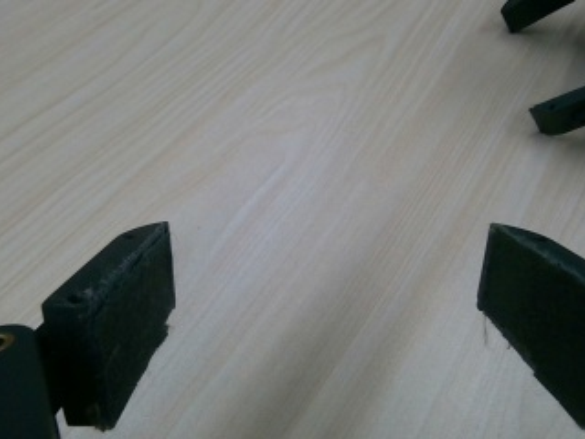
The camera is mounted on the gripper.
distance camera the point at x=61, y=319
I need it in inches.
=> That's 2.5 in.
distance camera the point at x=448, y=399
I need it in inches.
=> That's 6.6 in.
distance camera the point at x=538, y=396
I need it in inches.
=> That's 6.6 in.
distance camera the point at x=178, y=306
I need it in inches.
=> That's 7.2 in.
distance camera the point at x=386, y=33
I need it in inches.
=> That's 11.1 in.
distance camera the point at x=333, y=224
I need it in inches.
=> That's 8.1 in.
